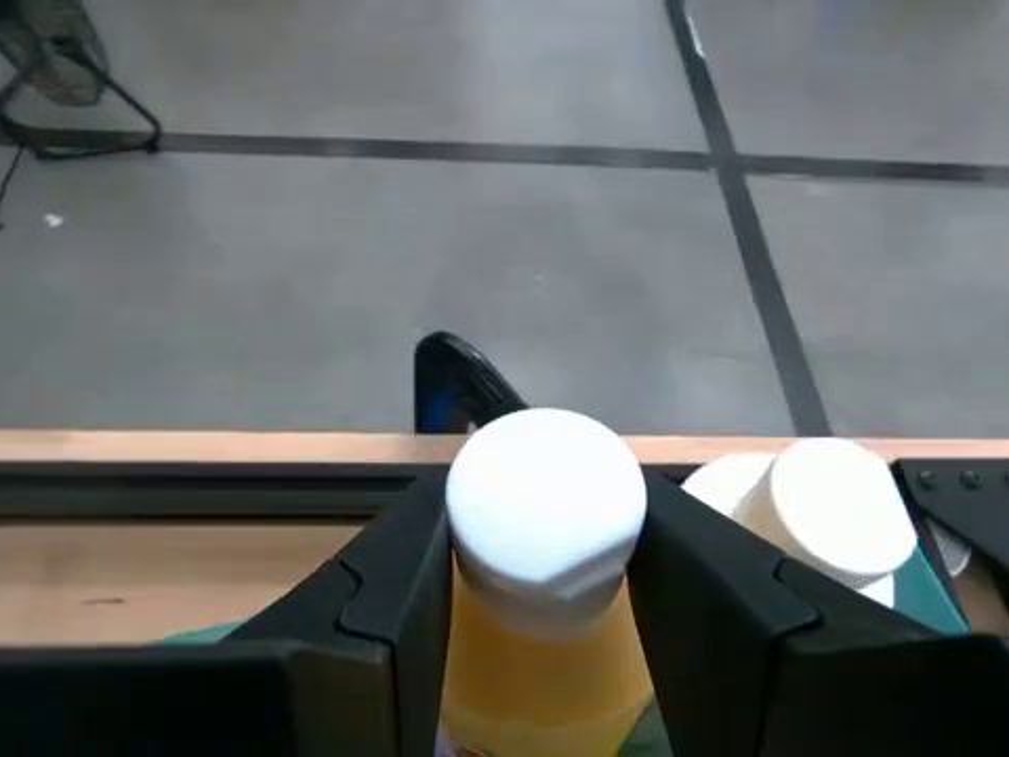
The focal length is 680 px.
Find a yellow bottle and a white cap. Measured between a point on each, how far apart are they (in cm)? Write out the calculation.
Yellow bottle: pixel (547, 690), depth ≈ 10.3 cm
White cap: pixel (547, 495), depth ≈ 9.3 cm
Difference in the image plane ≈ 3.2 cm
Depth difference = 10.3 - 9.3 = 1.0 cm
Straight-line distance = sqrt(difference in the image plane^2 + depth difference^2) = sqrt(3.2^2 + 1.0^2) = 3.4 cm
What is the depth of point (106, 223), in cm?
151.0
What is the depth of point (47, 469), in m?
0.274
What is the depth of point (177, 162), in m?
1.638
